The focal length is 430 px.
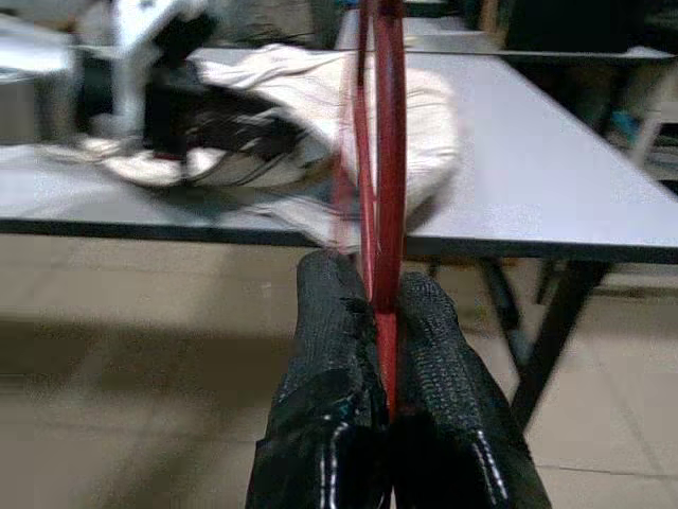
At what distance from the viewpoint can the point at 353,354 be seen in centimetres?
6.1

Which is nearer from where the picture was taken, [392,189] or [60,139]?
[392,189]

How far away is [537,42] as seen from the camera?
2.868 feet

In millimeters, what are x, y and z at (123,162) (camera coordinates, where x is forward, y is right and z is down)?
(369, -182, -76)

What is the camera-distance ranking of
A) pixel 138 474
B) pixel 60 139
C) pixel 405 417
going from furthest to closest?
pixel 138 474 → pixel 60 139 → pixel 405 417

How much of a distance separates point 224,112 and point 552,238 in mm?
252

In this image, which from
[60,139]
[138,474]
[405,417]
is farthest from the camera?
[138,474]

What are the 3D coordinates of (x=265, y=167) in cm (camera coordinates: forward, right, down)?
(34.0, -5.5, -6.6)

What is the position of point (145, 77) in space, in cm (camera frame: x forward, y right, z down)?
(24.3, -10.7, -9.8)

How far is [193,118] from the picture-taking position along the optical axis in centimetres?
26.9

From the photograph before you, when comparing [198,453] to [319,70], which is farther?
[198,453]

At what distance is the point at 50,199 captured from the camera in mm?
361

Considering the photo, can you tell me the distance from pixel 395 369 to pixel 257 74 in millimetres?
513

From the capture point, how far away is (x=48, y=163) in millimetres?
406

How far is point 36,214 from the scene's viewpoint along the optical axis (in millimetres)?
344

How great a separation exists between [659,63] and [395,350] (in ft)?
3.626

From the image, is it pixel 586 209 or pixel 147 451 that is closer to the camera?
pixel 586 209

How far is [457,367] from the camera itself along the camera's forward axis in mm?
62

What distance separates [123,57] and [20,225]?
0.197m

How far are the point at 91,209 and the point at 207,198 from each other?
9.3 cm

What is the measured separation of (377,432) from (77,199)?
14.98 inches

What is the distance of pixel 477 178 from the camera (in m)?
0.390

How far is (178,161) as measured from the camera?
0.302 meters
